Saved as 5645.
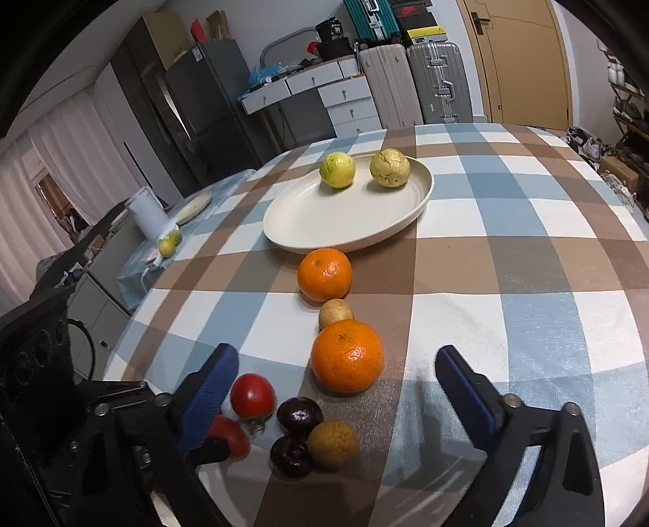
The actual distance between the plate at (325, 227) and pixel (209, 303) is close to 6.0 inches.
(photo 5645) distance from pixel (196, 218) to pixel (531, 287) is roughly 36.5 inches
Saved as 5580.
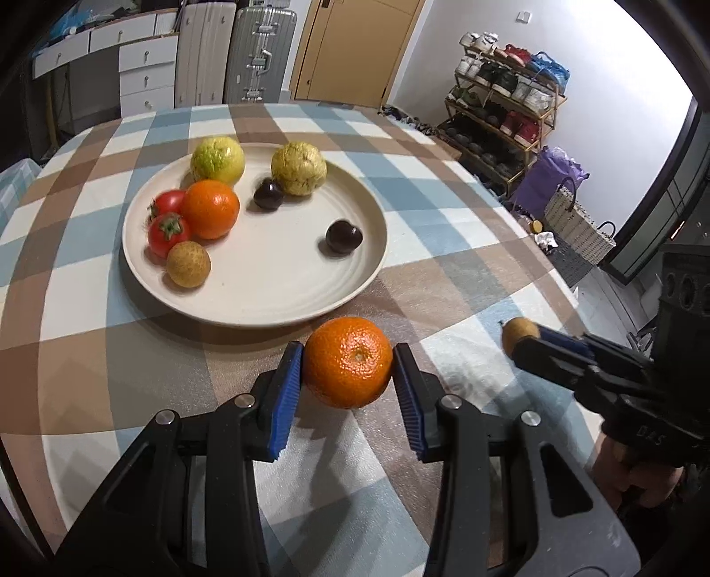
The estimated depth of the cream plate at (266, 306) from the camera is 6.2 inches.
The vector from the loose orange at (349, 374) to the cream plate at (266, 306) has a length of 3.0 inches.
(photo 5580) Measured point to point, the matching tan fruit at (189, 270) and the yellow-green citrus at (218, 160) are 3.8 inches apart.
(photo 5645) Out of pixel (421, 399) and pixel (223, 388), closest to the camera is pixel (223, 388).
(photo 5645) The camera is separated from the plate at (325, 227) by 10.4 inches.
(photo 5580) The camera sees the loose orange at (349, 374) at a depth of 4.0 inches.
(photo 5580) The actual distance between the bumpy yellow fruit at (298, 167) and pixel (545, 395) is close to 11.0 inches.
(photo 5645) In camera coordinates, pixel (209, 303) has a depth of 9.8 inches.
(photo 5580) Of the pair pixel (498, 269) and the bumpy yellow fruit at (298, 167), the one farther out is pixel (498, 269).
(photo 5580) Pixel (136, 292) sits 5.4 inches from the camera.
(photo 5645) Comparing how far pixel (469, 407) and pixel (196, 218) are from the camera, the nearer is pixel (469, 407).
